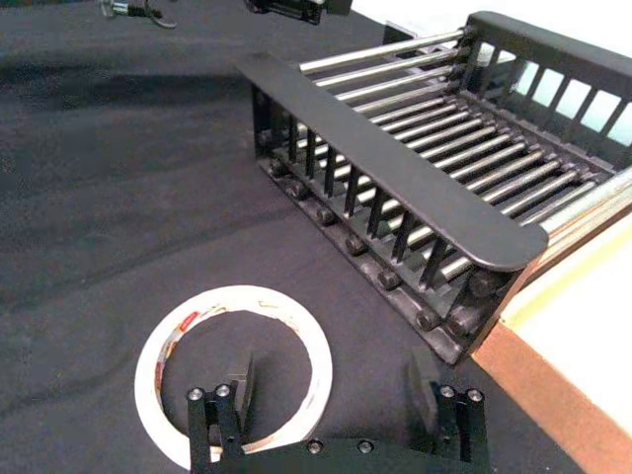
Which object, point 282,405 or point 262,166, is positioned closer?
point 282,405

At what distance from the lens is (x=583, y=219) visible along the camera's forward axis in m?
0.184

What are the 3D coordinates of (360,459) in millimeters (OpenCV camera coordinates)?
(12, 63, 111)

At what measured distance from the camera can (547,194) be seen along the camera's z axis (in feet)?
0.992

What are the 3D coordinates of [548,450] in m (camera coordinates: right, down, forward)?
(0.104, 0.094, 0.174)

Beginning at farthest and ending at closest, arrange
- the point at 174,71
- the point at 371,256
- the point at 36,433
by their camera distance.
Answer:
1. the point at 174,71
2. the point at 371,256
3. the point at 36,433

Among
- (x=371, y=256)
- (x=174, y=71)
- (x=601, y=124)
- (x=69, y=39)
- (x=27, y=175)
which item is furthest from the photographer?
(x=69, y=39)

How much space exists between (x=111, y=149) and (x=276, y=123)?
15.4 centimetres

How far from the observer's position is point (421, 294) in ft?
0.686

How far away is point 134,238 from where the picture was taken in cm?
25.9

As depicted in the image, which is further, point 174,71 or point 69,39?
point 69,39

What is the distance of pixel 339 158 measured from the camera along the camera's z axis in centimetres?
29.3

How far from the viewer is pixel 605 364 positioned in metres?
0.201

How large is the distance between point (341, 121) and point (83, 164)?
23.3cm

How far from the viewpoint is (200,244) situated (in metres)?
0.257

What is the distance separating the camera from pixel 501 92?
369mm

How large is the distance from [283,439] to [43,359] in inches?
5.18

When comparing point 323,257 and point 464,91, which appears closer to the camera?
point 323,257

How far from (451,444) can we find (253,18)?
25.43 inches

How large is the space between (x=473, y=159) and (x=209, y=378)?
275mm

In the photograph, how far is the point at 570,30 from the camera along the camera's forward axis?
1.262ft

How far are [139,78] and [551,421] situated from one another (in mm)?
487

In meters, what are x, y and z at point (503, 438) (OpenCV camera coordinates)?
(0.084, 0.090, 0.176)
